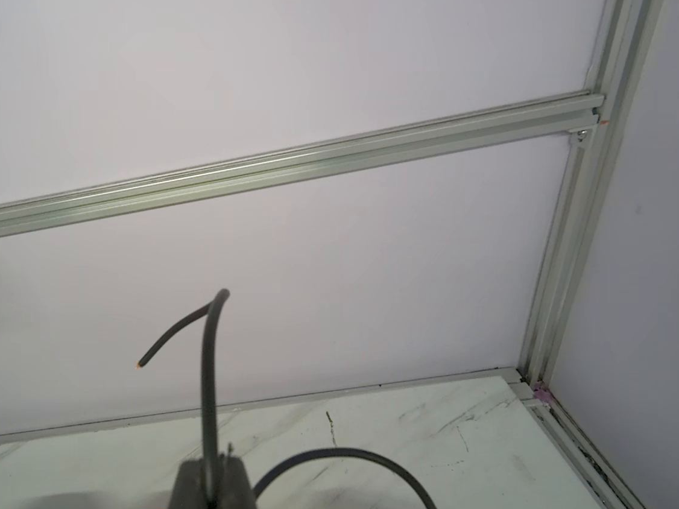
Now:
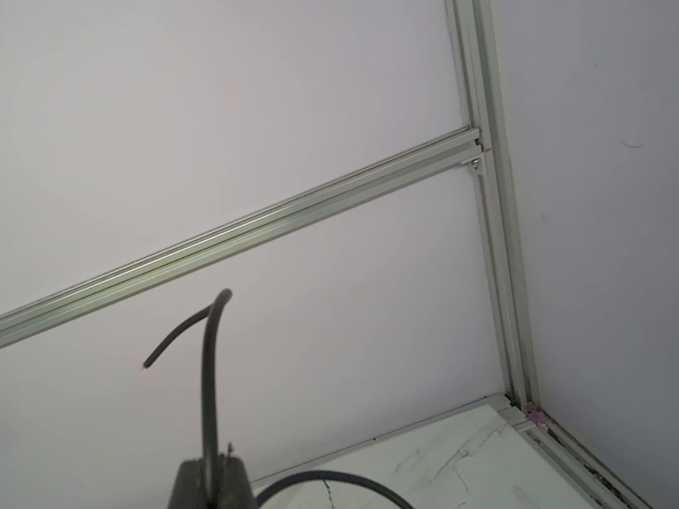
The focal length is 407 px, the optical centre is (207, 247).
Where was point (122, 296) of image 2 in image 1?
[167, 203]
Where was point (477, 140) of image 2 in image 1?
[595, 109]
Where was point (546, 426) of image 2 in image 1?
[549, 405]
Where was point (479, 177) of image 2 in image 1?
[580, 150]
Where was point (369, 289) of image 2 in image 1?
[421, 245]
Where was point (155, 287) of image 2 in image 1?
[203, 201]
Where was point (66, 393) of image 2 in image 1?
[90, 288]
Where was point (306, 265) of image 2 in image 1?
[364, 207]
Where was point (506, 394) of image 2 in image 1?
[518, 368]
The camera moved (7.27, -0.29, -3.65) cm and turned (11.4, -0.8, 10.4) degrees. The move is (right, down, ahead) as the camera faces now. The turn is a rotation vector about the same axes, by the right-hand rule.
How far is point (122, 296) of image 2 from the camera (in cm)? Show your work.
Same point in image 1: (167, 203)
Lens distortion: small
Without the rotation = (167, 203) rotated by (-11.4, 0.8, -10.4) degrees = (173, 291)
Disparity in x = 173 − 122 = 51 px
Pixels from centre = 173 − 207 = -34 px
Depth = (focal length × move right − pixels from centre × move ahead) ÷ disparity = (407 × 7.27 − (-34) × (-3.65)) ÷ 51 = (2958.89 − 124.1) ÷ 51 = 2834.79 ÷ 51 = 55.6 cm
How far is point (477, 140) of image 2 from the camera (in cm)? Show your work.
Same point in image 1: (595, 109)
Lens distortion: small, but non-square pixels can throw off triangulation
Estimated depth ≈ 50.7 cm
